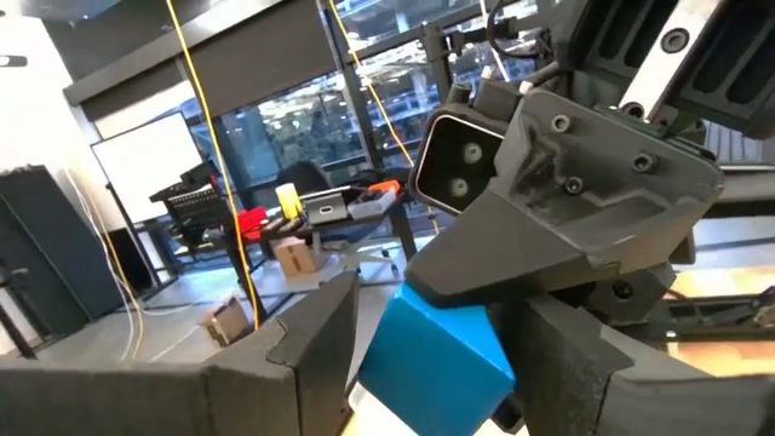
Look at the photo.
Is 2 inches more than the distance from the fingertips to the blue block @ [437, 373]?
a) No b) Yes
b) Yes
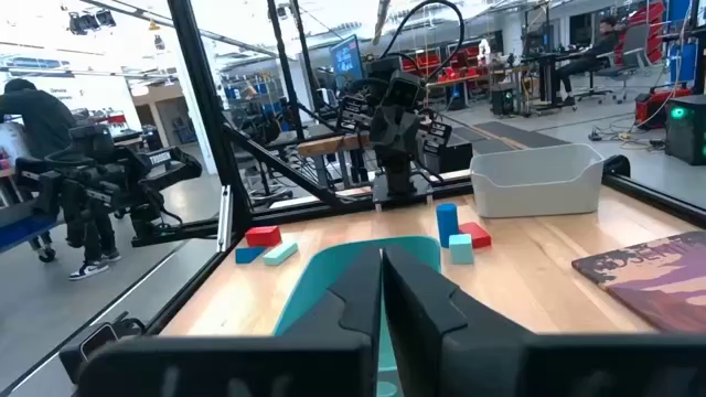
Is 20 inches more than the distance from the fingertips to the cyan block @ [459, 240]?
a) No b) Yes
b) Yes
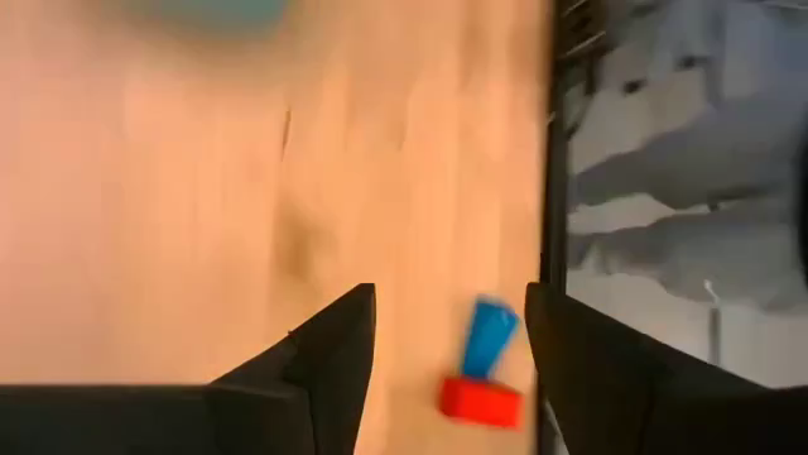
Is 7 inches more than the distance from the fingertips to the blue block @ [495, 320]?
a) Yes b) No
b) No
